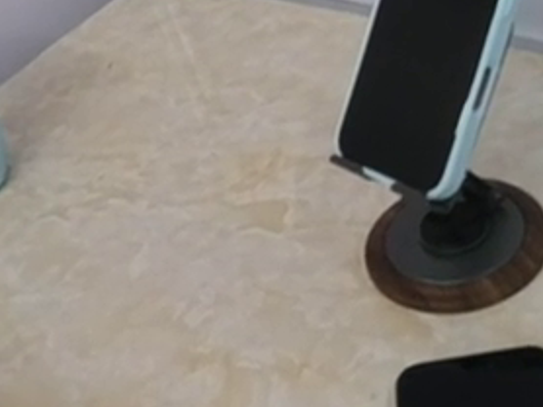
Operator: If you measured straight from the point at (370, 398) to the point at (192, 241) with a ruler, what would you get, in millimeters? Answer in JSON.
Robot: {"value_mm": 167}
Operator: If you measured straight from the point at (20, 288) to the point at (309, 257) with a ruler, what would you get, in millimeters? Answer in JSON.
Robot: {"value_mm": 181}
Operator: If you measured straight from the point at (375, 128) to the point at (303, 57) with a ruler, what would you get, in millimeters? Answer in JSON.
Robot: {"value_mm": 239}
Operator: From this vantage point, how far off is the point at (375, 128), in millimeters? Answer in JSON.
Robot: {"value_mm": 462}
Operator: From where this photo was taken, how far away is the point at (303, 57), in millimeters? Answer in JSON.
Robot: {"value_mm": 691}
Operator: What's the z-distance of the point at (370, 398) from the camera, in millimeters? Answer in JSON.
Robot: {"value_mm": 451}
